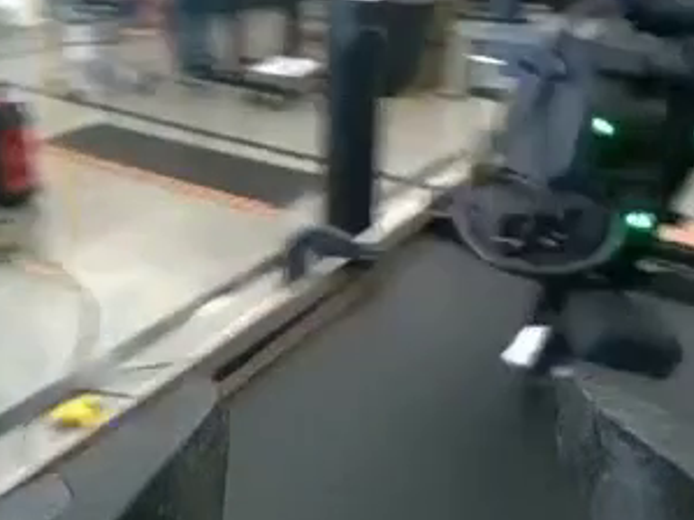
Input: Report the point-to-point distance between the surface at (309, 149) and the surface at (66, 484).
Output: approx. 356 centimetres
Input: depth from camera for the surface at (386, 3)
Output: approx. 156 centimetres
Input: Tell me the distance from the viewpoint to the surface at (189, 35).
Output: approx. 436 centimetres
Input: What's the extra depth of the surface at (309, 149) beyond the surface at (66, 484)?
Output: approx. 352 centimetres
Input: Please report the distance between the lens and the surface at (497, 416).
Output: approx. 49 centimetres
Input: How far does the surface at (602, 107) lie from the point of view of this shot?
Output: approx. 45 centimetres
